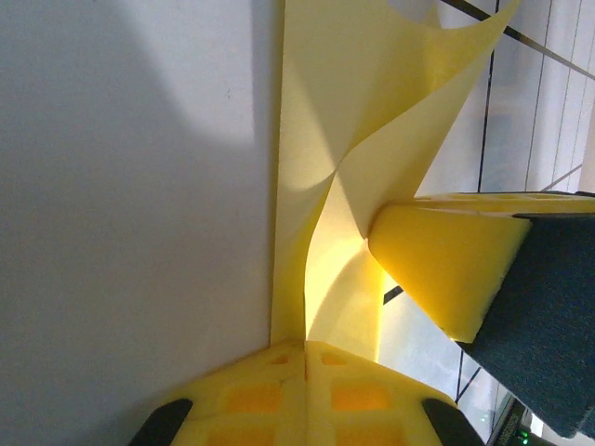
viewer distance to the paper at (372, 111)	10.2 centimetres.
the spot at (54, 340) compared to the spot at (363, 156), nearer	The spot at (54, 340).
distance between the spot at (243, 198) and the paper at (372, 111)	4.9 centimetres.
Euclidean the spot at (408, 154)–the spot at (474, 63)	5.1 centimetres.
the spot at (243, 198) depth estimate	7.5 centimetres.
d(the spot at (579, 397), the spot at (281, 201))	8.2 centimetres.
